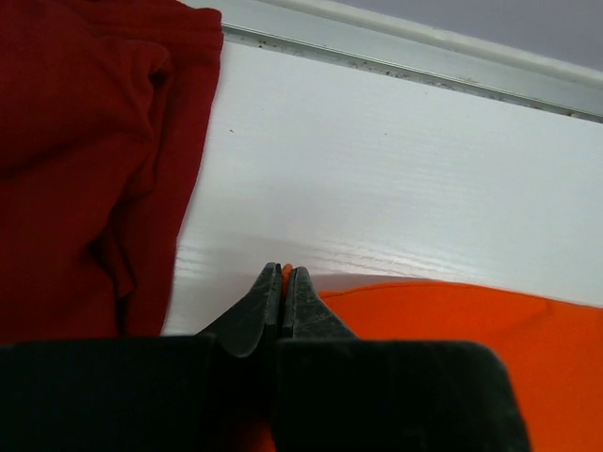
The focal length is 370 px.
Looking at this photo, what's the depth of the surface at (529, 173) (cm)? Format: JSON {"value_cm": 23.4}
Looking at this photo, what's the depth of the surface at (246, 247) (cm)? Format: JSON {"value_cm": 19.6}
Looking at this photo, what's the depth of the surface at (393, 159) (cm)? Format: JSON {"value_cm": 21.6}
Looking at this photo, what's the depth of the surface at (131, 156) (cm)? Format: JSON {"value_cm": 16.4}
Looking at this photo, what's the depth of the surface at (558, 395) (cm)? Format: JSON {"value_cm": 21.8}
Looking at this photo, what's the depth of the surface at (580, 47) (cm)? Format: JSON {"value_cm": 22.6}
